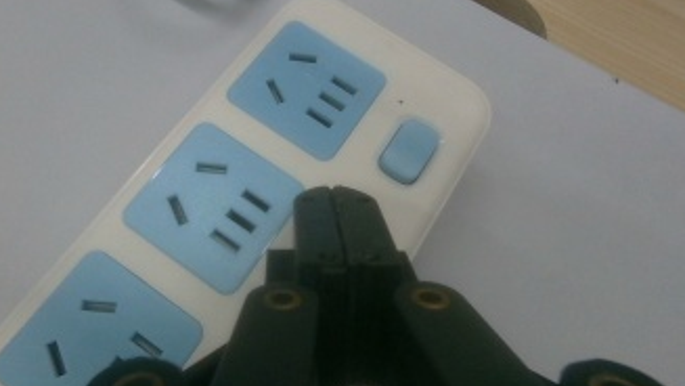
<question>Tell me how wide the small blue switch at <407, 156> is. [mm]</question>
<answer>12 mm or so.</answer>
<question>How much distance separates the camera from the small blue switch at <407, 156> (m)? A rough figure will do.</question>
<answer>Looks like 0.12 m.</answer>
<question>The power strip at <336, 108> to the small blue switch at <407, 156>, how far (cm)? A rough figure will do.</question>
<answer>The distance is about 2 cm.</answer>
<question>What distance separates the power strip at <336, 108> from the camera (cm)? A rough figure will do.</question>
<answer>I'd say 13 cm.</answer>
